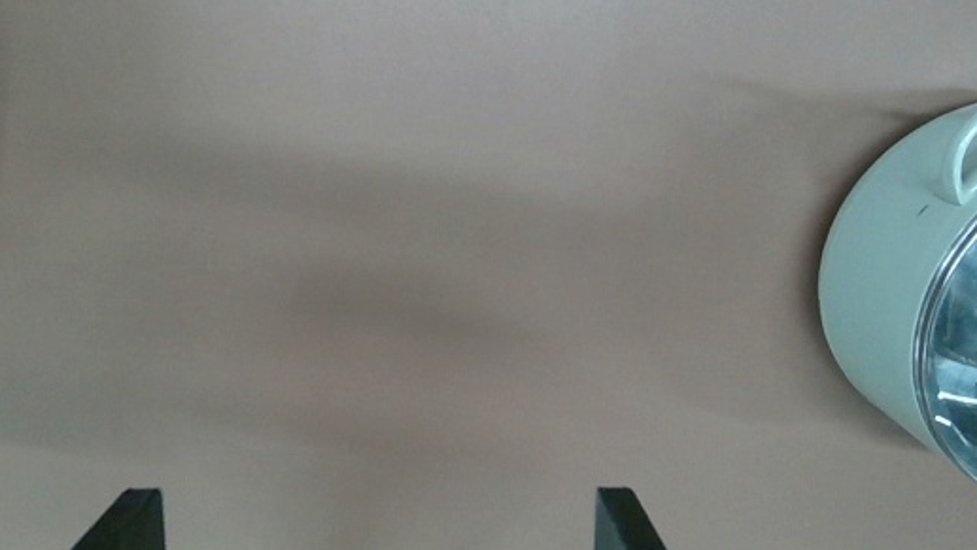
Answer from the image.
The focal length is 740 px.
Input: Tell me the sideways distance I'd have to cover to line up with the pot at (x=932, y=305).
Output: 0.296 m to the right
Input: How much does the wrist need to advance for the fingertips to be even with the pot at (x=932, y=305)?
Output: 0.249 m
